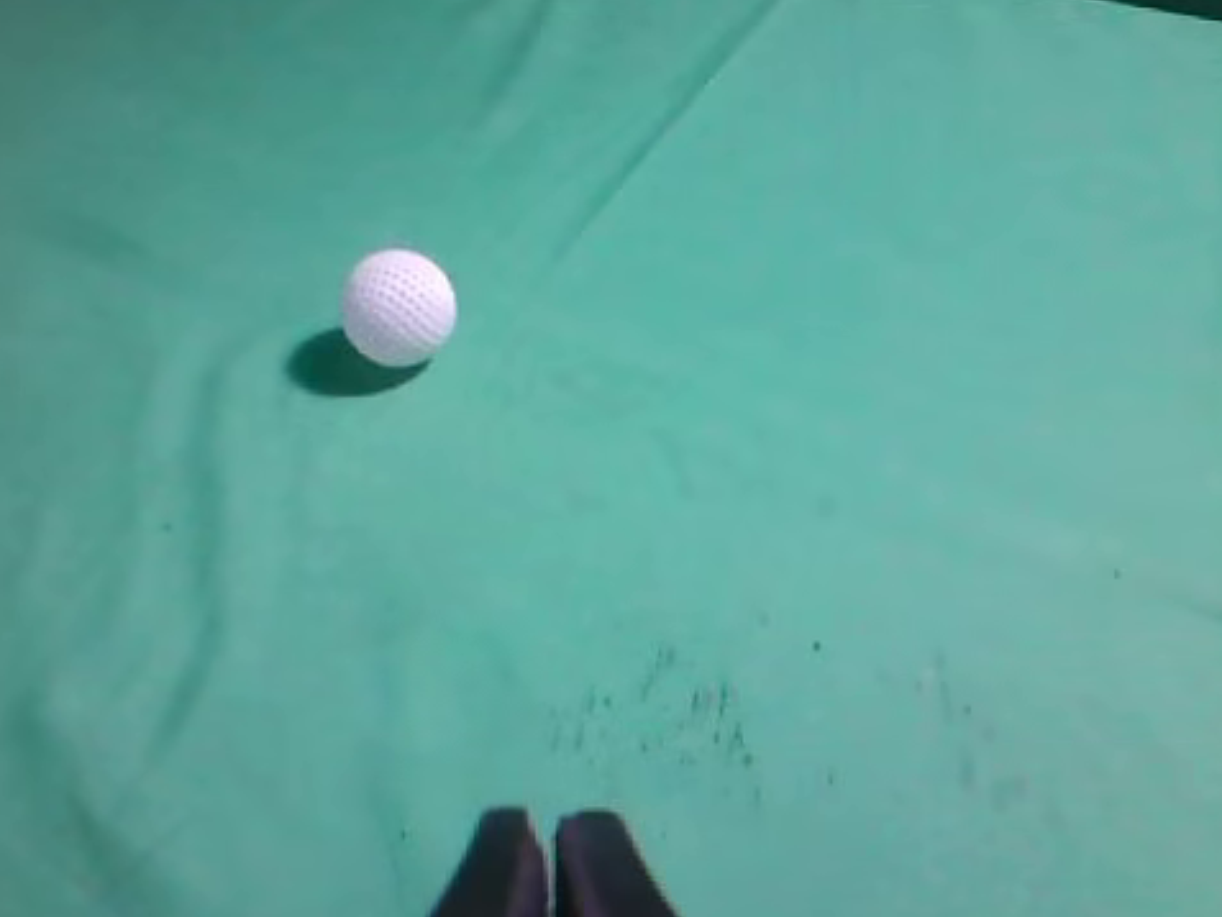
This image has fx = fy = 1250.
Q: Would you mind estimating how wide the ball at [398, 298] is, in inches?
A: roughly 1.5 in
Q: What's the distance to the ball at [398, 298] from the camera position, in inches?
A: roughly 16.9 in
